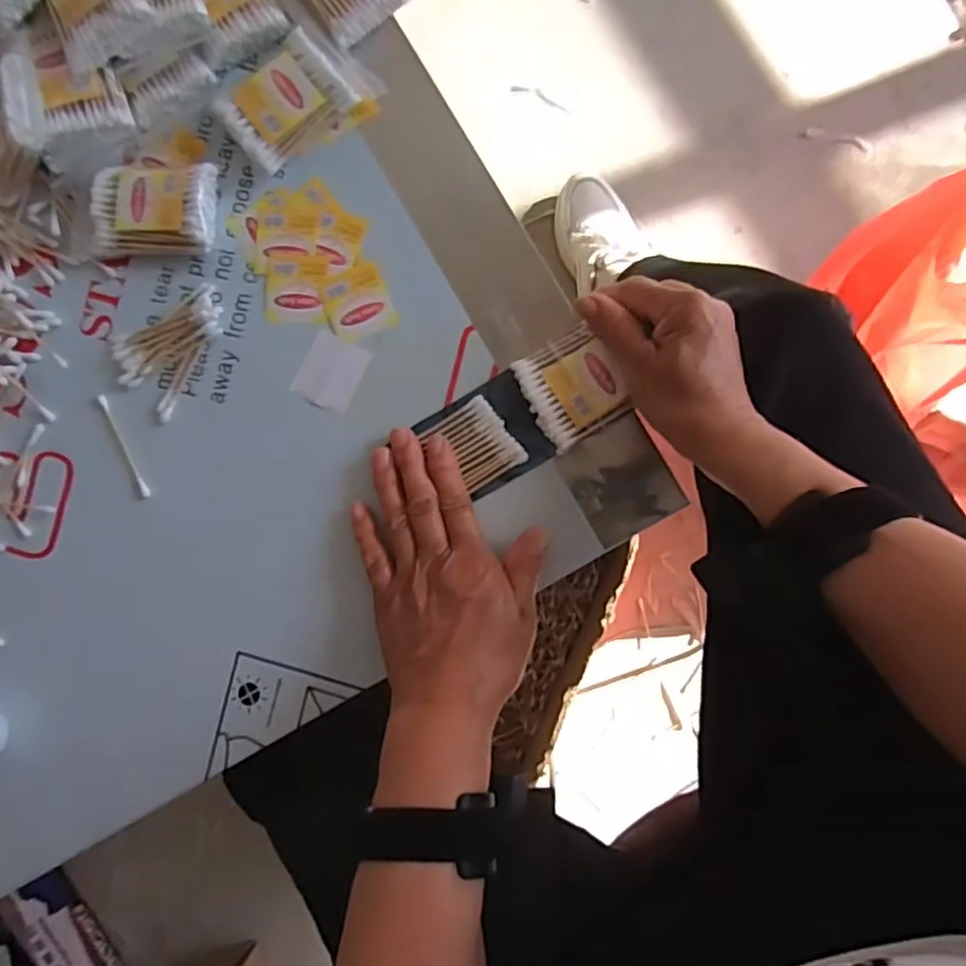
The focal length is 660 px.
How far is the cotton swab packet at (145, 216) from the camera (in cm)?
41.5
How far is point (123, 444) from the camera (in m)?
0.42
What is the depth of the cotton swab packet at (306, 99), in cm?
40.6
